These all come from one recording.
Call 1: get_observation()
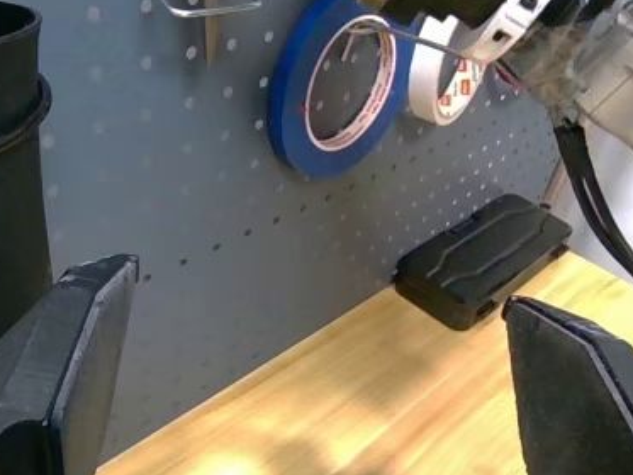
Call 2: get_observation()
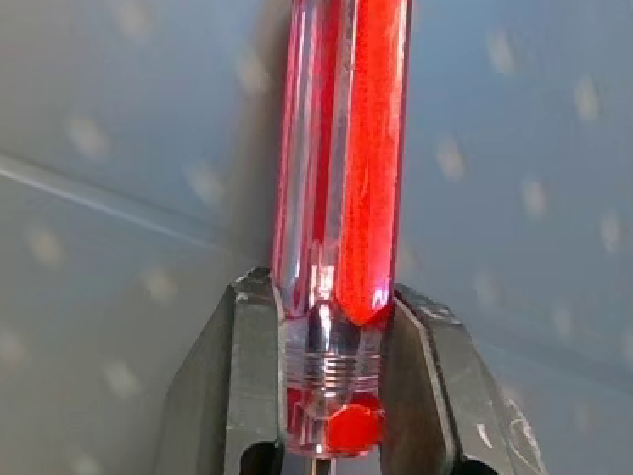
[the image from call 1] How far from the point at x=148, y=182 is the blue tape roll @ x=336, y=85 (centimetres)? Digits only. 13.3
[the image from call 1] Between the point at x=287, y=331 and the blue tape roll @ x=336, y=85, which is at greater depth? point at x=287, y=331
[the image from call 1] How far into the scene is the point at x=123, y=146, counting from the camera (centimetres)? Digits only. 30.1
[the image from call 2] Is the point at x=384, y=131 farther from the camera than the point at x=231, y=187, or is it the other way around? point at x=231, y=187
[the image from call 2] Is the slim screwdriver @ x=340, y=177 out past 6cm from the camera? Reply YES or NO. YES.
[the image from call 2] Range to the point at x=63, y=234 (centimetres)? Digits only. 13.8
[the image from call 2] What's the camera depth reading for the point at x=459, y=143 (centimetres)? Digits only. 17.2
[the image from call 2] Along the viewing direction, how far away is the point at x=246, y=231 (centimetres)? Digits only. 15.3
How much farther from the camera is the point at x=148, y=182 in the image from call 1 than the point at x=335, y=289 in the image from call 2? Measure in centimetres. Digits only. 20.2
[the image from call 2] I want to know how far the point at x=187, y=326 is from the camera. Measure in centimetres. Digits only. 14.9
